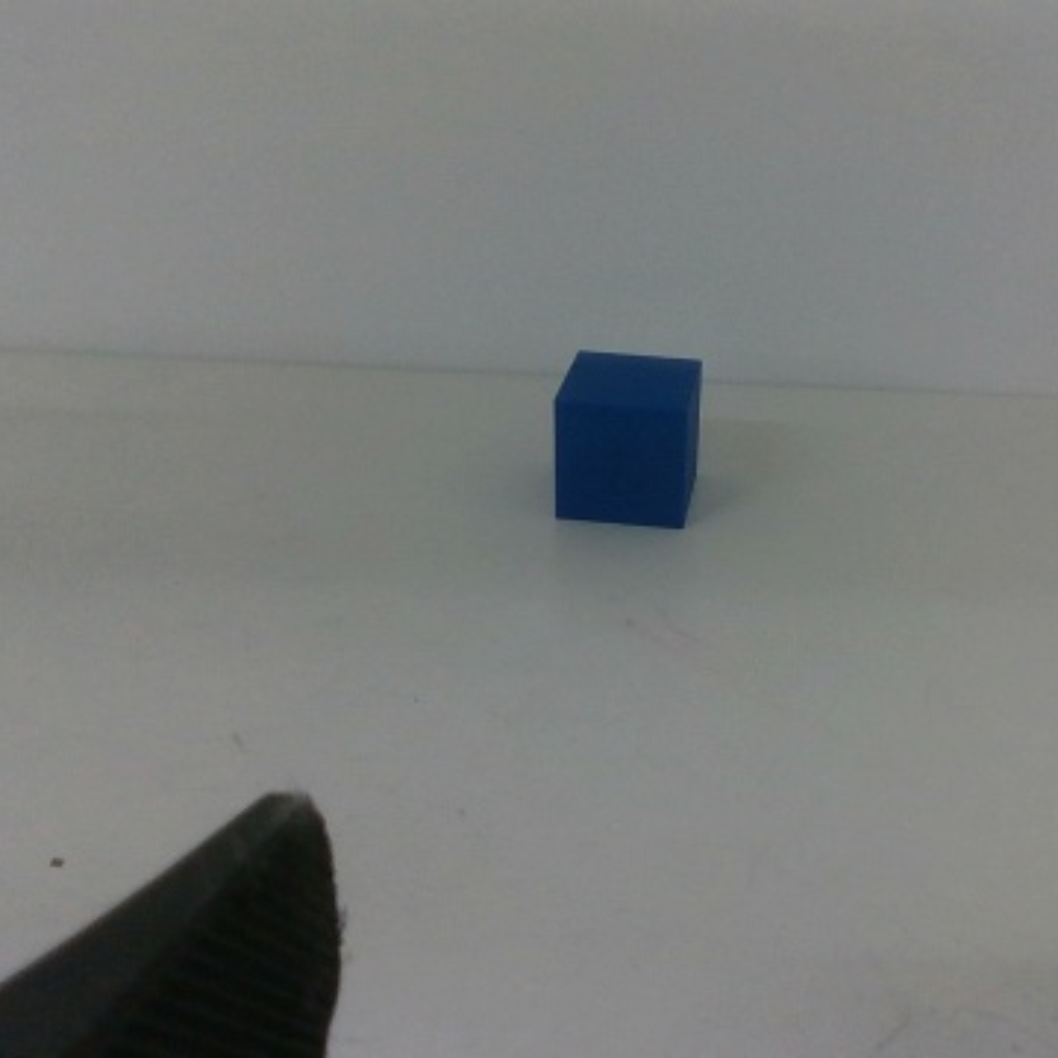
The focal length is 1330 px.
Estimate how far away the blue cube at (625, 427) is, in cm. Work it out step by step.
Real size ≈ 6.4 cm
Endpoints: (619, 522), (630, 357)
Size in the image = √((630 − 619)² + (522 − 357)²) = 165 px
Distance = focal length × real size / size in the image = 1330 × 6.4 / 165 = 51.6 cm
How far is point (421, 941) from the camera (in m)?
0.324
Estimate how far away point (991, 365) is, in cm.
63.8
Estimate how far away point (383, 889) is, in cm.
33.8
